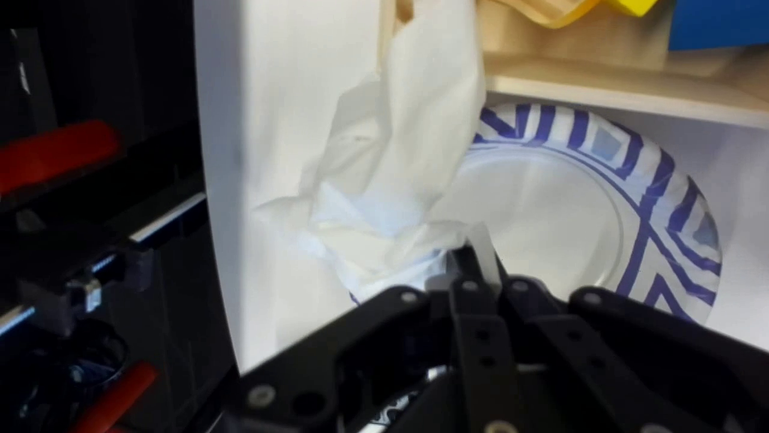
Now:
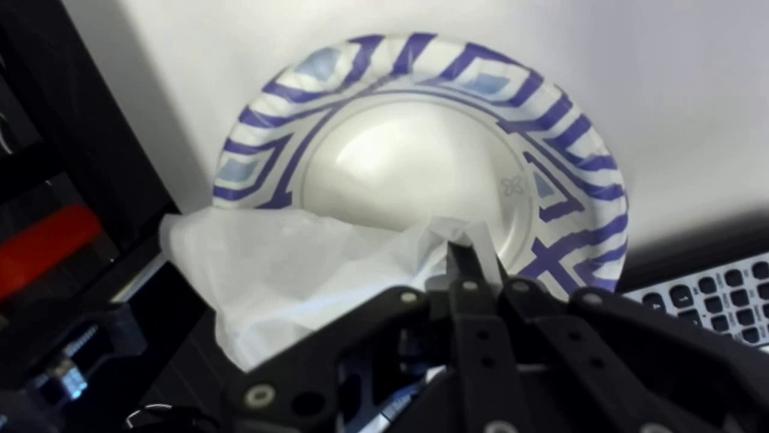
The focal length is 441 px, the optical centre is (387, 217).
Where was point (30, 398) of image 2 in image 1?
[66, 304]
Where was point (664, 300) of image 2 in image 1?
hidden
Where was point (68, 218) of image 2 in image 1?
[93, 133]
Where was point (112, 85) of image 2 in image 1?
[200, 63]
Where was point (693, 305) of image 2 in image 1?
hidden
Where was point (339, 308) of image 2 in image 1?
[310, 314]
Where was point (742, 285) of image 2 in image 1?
hidden
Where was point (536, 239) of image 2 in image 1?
hidden
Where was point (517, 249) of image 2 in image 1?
hidden
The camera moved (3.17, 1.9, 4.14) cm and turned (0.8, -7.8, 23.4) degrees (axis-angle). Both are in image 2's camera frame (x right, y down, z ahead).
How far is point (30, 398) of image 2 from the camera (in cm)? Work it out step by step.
In image 1: (66, 304)
Lens distortion: small
Corrected for the turn = (66, 304) rotated by (-0.8, 7.8, -23.4) degrees = (203, 404)
Parallax in x = 203 − 30 = 173 px
Pixels from centre = 203 − 387 = -184 px
Depth = (focal length × move right − pixels from centre × move ahead) / parallax = (441 × 3.17 − (-184) × 4.14) / 173 = (1397.97 − (-761.76)) / 173 = 2159.73 / 173 = 12.5 cm
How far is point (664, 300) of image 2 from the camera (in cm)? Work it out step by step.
In image 1: hidden, so can't triangulate
Estimated depth ≈ 17.8 cm
